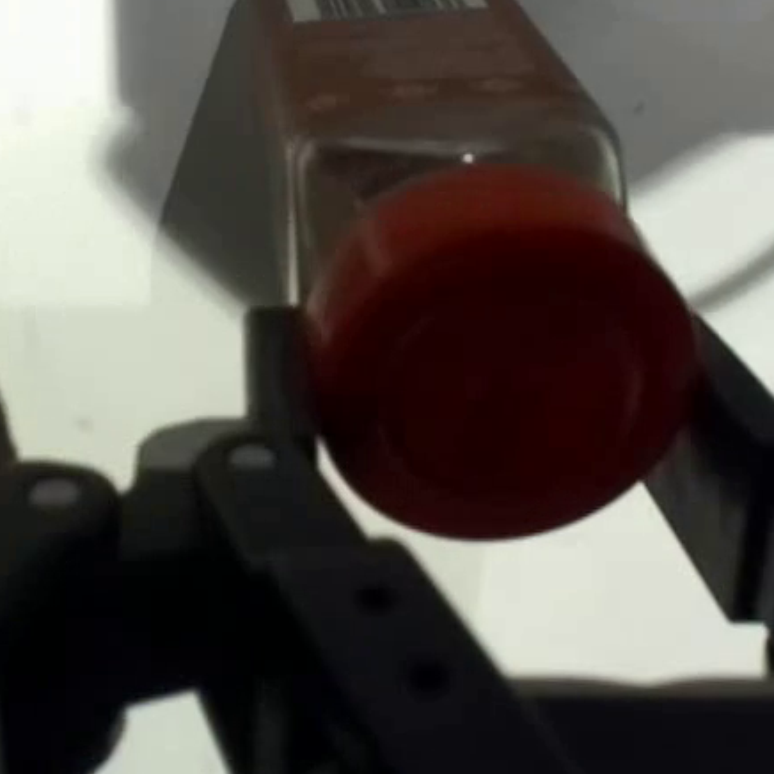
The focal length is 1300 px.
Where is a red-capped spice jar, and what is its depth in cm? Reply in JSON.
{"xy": [499, 323], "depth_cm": 14.1}
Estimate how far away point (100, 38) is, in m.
0.24
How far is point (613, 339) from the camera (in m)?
0.14
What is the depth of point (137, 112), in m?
0.24
